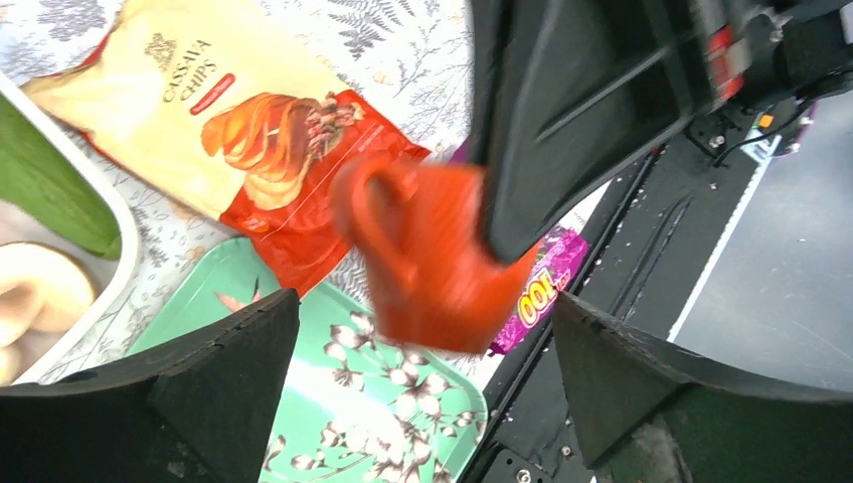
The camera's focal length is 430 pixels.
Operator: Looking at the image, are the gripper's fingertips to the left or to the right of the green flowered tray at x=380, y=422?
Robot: right
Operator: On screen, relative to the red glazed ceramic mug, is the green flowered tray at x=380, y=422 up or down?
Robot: down
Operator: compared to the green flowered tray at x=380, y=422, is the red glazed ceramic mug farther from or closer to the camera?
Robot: closer
